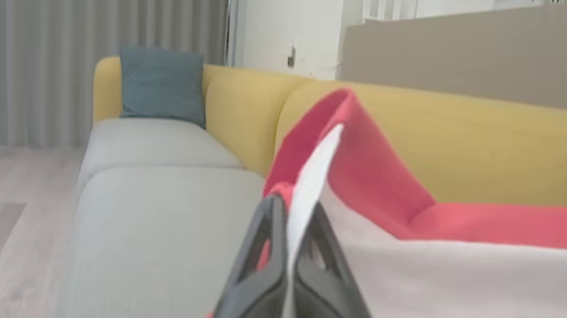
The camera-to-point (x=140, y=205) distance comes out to 1.045 m.
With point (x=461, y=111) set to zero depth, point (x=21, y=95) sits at 2.338 m.
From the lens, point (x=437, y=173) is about 0.805 m away.
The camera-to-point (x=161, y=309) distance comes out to 0.633 m.
